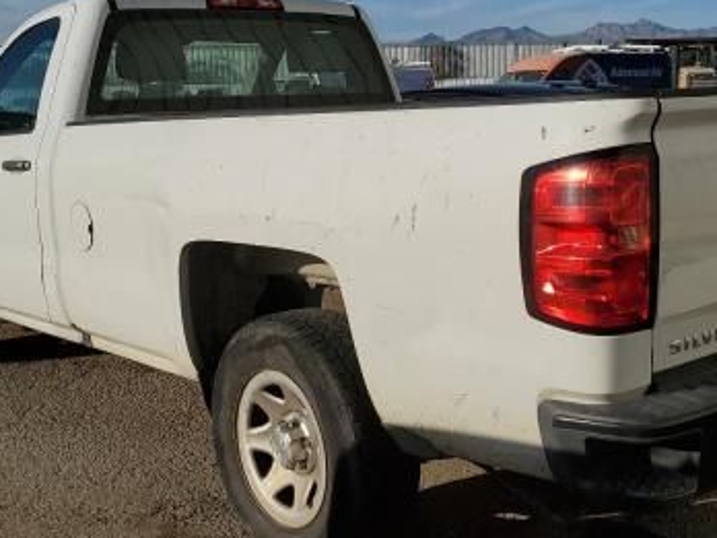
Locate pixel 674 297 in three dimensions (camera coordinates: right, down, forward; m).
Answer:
(0.81, 0.07, 2.74)

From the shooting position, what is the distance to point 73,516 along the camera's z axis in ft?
13.8

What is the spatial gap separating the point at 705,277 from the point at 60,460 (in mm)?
3135

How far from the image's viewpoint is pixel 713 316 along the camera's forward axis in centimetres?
287

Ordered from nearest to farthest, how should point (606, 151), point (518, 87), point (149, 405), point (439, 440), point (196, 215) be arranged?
point (606, 151)
point (439, 440)
point (196, 215)
point (149, 405)
point (518, 87)

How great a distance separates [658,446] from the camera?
2.60 m

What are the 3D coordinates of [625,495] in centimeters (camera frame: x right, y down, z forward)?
(65, 55, 263)

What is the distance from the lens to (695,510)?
4121 mm

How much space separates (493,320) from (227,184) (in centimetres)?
121

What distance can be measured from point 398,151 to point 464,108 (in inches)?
9.3

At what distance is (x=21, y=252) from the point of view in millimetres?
5014

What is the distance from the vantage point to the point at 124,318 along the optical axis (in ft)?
14.2

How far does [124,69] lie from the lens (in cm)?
492

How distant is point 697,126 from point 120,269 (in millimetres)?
2379

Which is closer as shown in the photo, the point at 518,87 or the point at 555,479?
the point at 555,479

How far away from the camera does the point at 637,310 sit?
266 centimetres

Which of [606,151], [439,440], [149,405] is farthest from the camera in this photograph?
[149,405]

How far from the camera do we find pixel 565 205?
2604 millimetres

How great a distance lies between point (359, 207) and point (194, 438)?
2.39 meters

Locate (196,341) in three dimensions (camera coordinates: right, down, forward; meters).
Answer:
(-0.60, 0.27, 4.01)

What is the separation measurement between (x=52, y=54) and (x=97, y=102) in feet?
1.13

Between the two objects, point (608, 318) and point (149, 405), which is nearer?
point (608, 318)

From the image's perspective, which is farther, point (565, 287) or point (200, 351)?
point (200, 351)
